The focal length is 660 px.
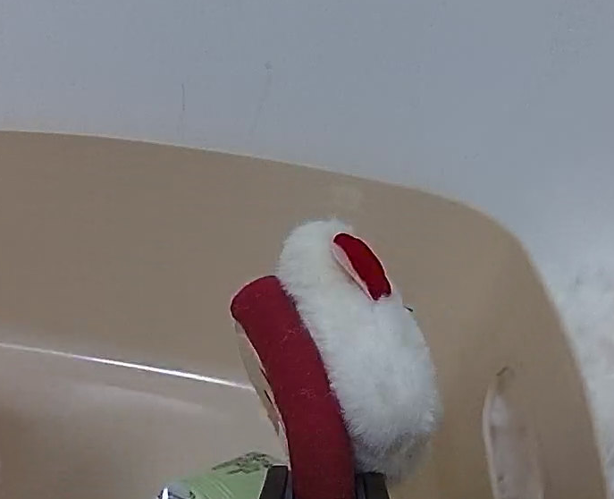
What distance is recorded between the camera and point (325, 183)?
0.26 meters

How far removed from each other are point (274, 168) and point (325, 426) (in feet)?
0.51

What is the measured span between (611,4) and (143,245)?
0.23m

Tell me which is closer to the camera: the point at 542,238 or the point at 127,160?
the point at 127,160

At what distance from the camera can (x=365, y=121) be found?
0.31 metres

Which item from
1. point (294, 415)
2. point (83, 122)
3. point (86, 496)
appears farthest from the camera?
point (83, 122)

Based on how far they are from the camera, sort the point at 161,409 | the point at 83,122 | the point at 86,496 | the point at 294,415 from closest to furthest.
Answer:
1. the point at 294,415
2. the point at 86,496
3. the point at 161,409
4. the point at 83,122

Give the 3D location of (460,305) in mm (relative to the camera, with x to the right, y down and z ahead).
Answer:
(60, 21, 256)

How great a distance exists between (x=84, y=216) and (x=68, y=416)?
88 mm

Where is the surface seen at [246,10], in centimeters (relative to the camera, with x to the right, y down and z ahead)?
(-2.7, -10.8, 28.7)

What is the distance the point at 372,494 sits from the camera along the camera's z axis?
0.363ft

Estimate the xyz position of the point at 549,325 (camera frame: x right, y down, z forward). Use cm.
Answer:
(7.5, 2.2, 19.5)

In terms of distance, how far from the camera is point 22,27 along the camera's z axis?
0.30 m

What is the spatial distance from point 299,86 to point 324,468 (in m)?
0.22

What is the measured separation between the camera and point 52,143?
26.1 cm

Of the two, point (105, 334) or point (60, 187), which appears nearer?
point (60, 187)

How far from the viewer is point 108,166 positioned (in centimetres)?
26.4

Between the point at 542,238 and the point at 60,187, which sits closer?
the point at 60,187

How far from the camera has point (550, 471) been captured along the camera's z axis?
164mm

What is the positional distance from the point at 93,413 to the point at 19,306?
0.07 metres

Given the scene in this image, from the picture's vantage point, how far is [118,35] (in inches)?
11.69

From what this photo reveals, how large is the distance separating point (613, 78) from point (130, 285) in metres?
0.24

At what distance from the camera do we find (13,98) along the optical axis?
12.53 inches
